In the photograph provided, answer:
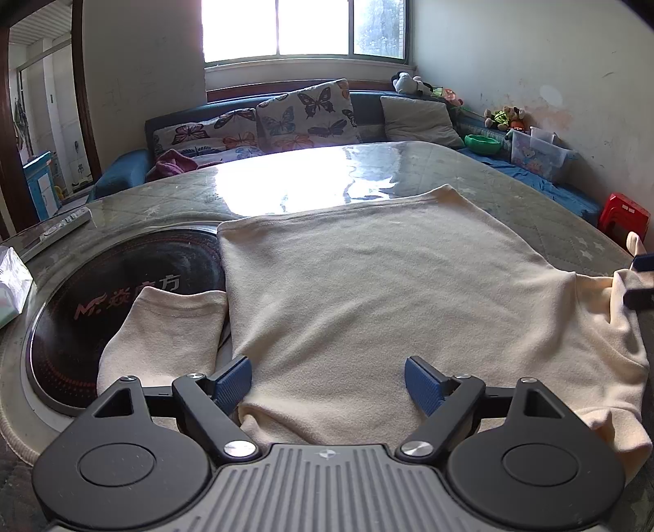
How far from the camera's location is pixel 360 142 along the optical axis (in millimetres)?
1805

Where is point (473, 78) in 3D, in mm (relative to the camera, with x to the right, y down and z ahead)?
(1229, -1774, 1897)

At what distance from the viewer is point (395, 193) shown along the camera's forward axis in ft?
1.206

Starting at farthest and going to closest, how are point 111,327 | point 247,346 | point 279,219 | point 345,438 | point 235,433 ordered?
point 279,219, point 111,327, point 247,346, point 345,438, point 235,433

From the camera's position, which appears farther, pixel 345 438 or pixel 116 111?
pixel 116 111

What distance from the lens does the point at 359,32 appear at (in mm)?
2159

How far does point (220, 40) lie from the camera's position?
1791 mm

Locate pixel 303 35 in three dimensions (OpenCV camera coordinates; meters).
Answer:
(-0.230, -2.271, 2.023)

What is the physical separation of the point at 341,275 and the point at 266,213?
0.483ft

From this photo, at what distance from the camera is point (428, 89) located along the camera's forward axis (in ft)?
6.392

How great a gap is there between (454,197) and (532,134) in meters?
1.857

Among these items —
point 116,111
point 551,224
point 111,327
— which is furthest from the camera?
point 116,111

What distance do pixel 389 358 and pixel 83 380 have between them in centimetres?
21.1

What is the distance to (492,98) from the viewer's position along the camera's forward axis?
183.0cm

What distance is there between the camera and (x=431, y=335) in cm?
18.2

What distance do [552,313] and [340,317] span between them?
16.4 cm

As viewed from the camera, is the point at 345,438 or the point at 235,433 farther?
the point at 345,438

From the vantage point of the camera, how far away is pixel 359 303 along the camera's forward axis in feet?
0.673

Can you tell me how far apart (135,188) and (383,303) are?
488mm

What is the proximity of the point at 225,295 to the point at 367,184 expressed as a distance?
10.39 inches

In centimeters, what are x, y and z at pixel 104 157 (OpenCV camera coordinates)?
(-140.8, -82.0, 138.5)

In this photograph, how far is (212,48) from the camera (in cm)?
180.8

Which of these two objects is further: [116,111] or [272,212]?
[116,111]
